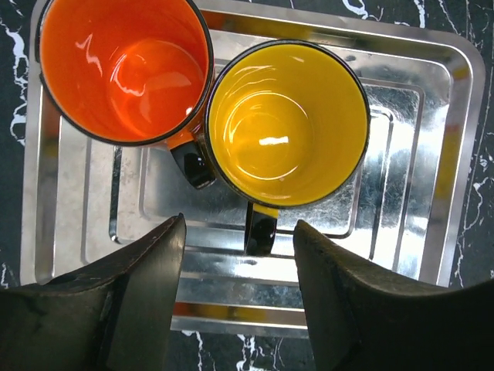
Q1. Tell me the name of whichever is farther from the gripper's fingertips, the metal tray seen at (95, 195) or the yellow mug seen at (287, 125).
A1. metal tray

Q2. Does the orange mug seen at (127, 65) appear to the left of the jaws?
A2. Yes

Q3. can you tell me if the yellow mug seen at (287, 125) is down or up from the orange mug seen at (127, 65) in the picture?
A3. down

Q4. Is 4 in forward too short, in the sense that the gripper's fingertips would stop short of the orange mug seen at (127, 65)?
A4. Yes

